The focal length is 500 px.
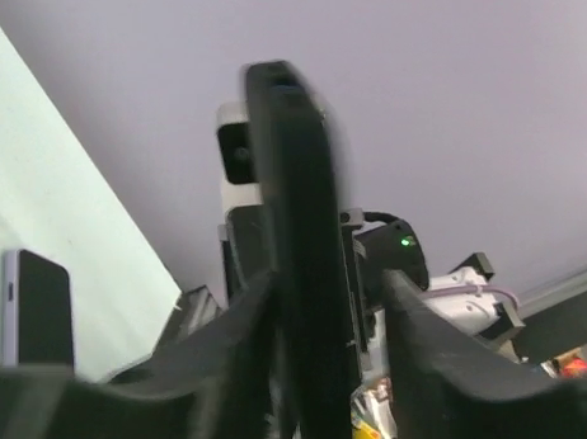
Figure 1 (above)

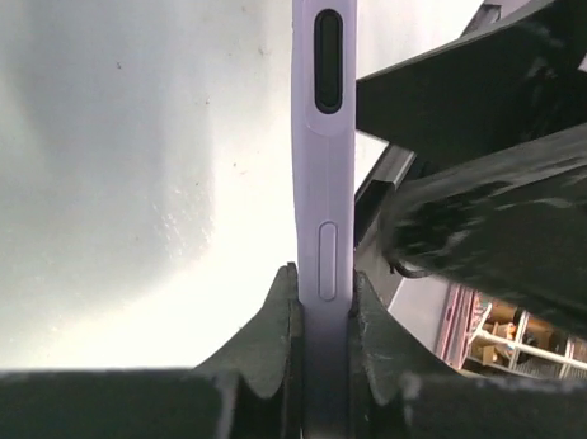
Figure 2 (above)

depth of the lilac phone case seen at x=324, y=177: 9.7 centimetres.
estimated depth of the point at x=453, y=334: 78.7 centimetres.
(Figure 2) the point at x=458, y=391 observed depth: 3.3 centimetres.
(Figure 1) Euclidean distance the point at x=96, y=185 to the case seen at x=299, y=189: 69.3 centimetres.
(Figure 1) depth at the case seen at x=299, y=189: 10.3 centimetres.
